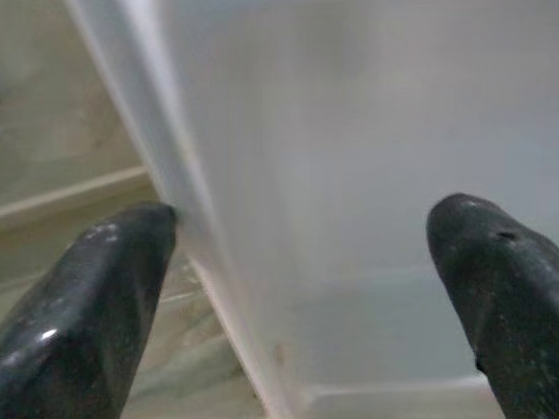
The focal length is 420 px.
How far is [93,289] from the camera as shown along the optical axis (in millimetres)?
63

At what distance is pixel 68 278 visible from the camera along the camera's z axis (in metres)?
0.062

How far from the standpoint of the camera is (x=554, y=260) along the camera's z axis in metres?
0.068

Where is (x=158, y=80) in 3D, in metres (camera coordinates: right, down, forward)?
(-0.029, -0.031, 0.097)

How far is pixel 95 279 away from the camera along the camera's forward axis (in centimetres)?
6.5

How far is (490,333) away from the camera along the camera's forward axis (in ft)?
0.242

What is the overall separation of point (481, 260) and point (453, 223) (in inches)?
0.40

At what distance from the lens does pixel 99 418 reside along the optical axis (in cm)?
6.4

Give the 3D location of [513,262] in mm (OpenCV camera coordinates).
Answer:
(41, 9, 71)

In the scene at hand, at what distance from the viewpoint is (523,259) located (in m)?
0.069

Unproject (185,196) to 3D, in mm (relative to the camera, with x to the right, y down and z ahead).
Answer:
(-25, -4, 110)

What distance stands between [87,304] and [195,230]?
5.4 centimetres

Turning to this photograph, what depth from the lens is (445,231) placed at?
0.286ft

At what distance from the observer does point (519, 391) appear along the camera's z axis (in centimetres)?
6.8
